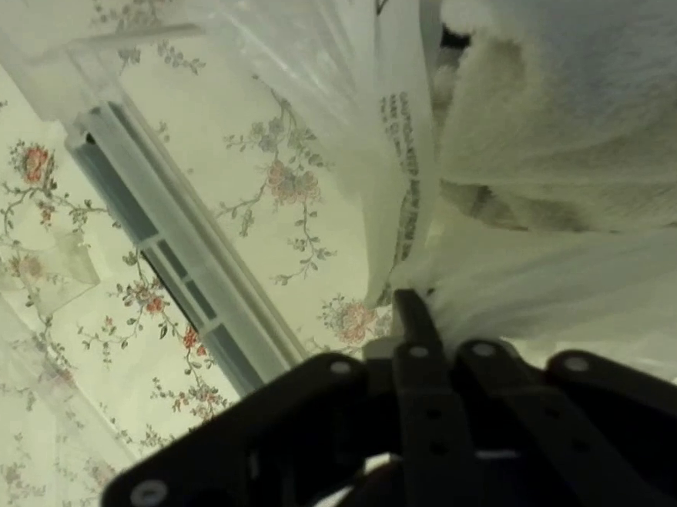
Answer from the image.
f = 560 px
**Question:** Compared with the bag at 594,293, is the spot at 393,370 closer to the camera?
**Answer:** yes

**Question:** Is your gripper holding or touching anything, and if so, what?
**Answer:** My gripper seems to be gripping part of a translucent plastic bag.

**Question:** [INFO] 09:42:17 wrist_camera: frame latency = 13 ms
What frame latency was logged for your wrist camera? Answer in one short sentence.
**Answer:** The logged frame latency was 13 ms.

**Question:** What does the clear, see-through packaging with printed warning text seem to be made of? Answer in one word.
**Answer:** Plastic

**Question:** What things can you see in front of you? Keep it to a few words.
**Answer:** Plastic bag, fluffy fabric, clear plastic case, floral-patterned surface

